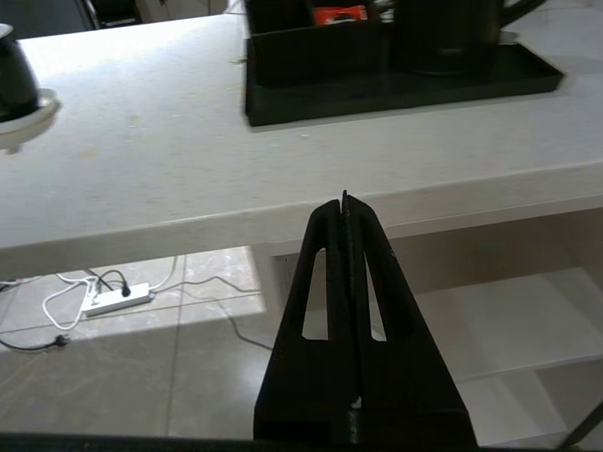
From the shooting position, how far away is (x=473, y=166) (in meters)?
0.35

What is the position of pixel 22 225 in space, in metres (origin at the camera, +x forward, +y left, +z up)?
(0.356, 0.243, 0.001)

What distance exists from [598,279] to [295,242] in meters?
0.66

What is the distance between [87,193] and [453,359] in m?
0.58

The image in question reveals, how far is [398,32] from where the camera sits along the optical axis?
1.610 ft

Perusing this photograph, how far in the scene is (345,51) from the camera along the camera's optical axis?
1.615 feet

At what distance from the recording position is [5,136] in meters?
0.48

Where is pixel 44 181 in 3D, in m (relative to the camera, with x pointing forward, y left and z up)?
(0.404, 0.255, 0.044)

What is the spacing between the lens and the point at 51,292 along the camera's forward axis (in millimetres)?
1415

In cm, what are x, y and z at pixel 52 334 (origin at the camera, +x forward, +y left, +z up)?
(129.3, 79.3, -34.8)

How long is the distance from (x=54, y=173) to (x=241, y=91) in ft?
0.76

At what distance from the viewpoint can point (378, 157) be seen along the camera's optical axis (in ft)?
1.25

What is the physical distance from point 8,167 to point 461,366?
0.67m

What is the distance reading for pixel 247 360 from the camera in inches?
46.03

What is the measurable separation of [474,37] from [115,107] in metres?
0.44

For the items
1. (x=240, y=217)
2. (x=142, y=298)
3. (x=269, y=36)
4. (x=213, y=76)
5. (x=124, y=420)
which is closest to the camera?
(x=240, y=217)

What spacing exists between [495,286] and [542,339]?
116 millimetres

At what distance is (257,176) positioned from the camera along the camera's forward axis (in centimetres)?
37.8

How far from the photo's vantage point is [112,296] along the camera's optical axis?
1.37 meters

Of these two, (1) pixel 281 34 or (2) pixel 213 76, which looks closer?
(1) pixel 281 34

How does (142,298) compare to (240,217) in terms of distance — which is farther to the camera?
(142,298)

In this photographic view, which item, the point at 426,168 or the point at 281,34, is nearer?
the point at 426,168

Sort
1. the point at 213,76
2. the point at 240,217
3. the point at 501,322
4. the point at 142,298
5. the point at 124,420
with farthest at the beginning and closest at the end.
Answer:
the point at 142,298, the point at 124,420, the point at 501,322, the point at 213,76, the point at 240,217
